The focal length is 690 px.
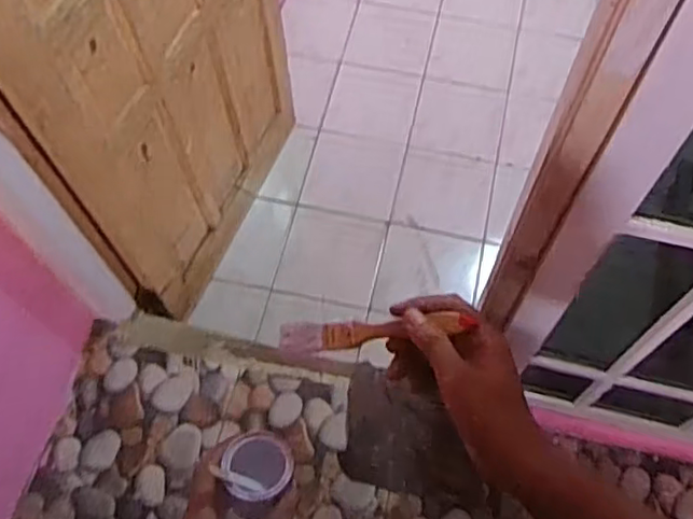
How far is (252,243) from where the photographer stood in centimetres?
224.8

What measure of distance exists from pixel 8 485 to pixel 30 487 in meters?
0.053

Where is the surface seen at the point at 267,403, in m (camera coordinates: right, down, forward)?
(-0.186, 0.340, 1.647)

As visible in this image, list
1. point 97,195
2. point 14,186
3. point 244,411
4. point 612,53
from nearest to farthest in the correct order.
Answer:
point 612,53 < point 14,186 < point 97,195 < point 244,411

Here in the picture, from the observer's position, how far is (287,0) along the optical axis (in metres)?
2.637

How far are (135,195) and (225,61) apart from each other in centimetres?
41.2

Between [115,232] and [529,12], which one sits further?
[529,12]

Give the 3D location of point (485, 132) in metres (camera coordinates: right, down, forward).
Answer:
(0.469, -0.427, 2.315)

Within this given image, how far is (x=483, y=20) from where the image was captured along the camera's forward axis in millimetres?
2569

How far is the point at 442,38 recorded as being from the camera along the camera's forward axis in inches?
100.08

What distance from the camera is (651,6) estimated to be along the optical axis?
50.9 centimetres

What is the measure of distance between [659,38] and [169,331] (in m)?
1.425

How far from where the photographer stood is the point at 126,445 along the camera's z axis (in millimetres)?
1616

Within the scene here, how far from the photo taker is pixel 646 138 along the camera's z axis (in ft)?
2.073

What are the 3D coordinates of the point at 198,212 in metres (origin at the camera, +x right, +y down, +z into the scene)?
(-0.403, -0.128, 1.911)

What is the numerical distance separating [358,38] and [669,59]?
214.0 centimetres

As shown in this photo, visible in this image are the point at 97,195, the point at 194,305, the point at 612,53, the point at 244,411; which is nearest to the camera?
the point at 612,53

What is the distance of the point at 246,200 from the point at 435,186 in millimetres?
617

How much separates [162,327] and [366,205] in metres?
0.824

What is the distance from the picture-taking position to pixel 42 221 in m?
1.349

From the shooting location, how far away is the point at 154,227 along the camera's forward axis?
1.725 m

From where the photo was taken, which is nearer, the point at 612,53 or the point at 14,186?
the point at 612,53

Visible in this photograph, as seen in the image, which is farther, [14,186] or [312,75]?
[312,75]
